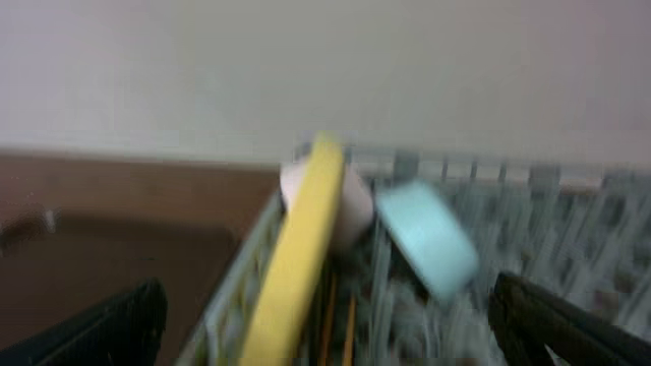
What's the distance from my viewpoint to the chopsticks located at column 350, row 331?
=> About 283 millimetres
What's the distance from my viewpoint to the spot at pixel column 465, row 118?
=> About 571 millimetres
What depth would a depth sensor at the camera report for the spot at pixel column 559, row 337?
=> About 69 millimetres
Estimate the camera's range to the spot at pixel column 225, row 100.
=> About 588 millimetres
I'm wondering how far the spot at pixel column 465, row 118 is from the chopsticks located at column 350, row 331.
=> About 436 millimetres
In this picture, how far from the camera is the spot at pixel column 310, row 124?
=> About 593 millimetres
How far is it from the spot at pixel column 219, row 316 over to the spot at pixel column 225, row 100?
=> About 463 millimetres
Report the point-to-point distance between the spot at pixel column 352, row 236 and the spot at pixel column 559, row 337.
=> About 285 millimetres
